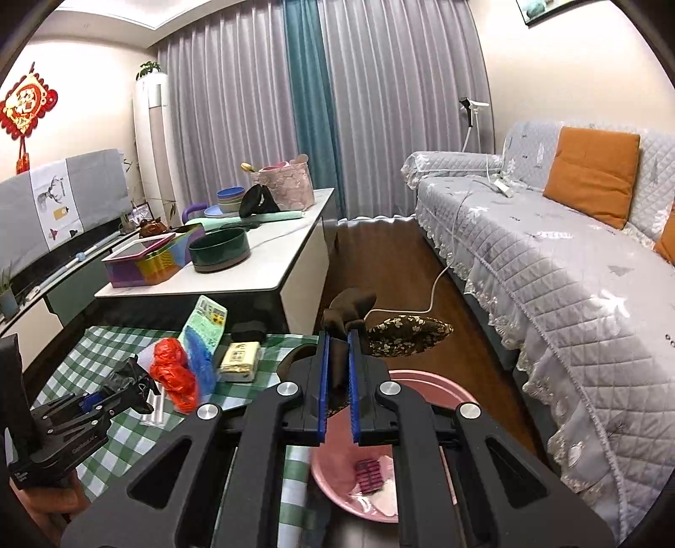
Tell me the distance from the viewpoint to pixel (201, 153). 1.98 metres
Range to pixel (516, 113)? 1.27 metres
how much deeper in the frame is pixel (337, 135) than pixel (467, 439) 1.86 metres
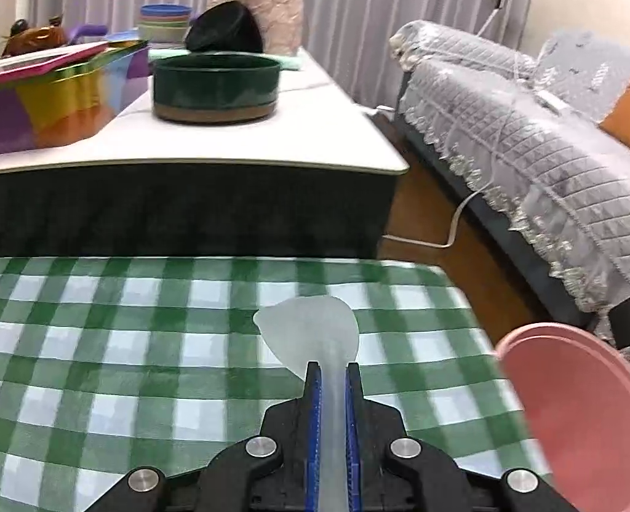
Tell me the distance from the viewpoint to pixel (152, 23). 0.63 metres
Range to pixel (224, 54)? 0.41 metres
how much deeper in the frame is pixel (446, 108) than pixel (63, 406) 1.00 metres
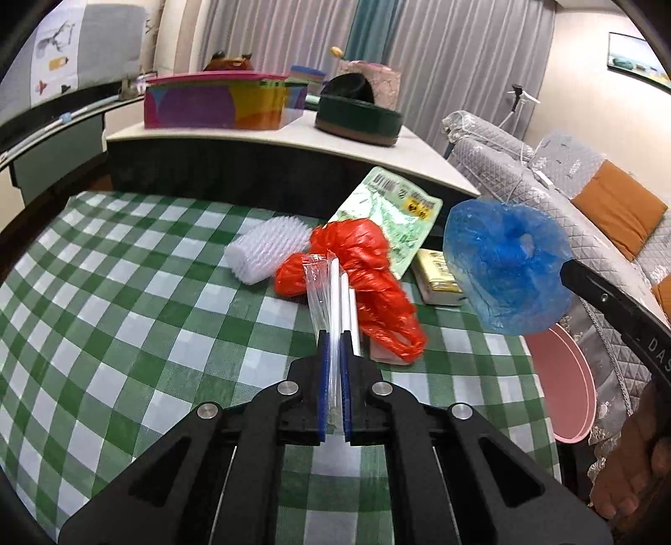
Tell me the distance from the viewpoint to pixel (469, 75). 1.42 metres
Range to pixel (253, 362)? 0.18 metres
